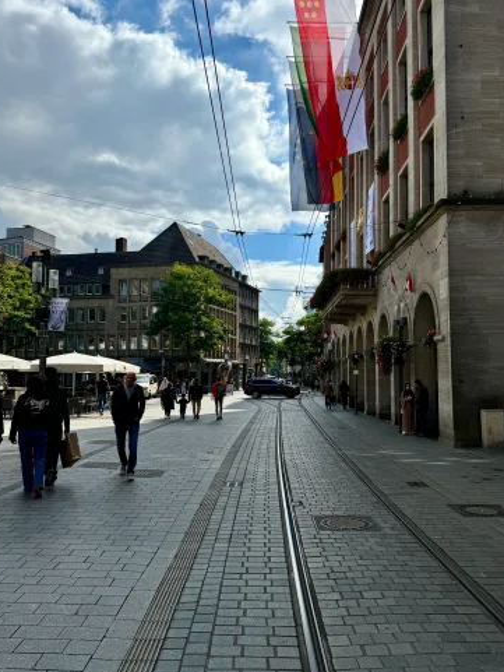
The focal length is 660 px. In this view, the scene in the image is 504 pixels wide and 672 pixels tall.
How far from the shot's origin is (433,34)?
58.0 ft

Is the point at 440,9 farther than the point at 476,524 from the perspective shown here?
Yes

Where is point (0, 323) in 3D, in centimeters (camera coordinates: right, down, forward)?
(-1174, -59, 3117)

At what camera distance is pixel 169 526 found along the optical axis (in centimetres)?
752

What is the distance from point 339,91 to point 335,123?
1.18 m

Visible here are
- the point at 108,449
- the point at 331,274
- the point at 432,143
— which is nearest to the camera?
the point at 108,449

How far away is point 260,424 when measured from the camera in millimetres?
24018

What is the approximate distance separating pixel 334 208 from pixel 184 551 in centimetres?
3688

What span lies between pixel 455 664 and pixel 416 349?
16657 mm

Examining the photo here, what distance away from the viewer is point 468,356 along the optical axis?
1580 cm

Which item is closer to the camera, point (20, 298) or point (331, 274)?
point (331, 274)

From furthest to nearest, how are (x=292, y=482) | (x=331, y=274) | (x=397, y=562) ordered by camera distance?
(x=331, y=274), (x=292, y=482), (x=397, y=562)

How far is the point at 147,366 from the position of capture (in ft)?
259

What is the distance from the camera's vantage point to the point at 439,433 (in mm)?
17768

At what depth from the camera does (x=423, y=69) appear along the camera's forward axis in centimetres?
1905

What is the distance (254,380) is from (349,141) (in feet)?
110

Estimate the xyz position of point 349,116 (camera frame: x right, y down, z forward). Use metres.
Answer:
(3.45, -7.74, 23.08)

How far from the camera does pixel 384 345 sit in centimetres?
2130

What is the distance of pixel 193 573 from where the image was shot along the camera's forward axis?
18.9 ft

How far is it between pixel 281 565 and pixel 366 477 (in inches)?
212

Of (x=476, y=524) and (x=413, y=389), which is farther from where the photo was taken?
(x=413, y=389)

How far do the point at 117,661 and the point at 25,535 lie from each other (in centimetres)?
350

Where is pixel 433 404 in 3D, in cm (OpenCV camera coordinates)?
(565, 213, 2036)
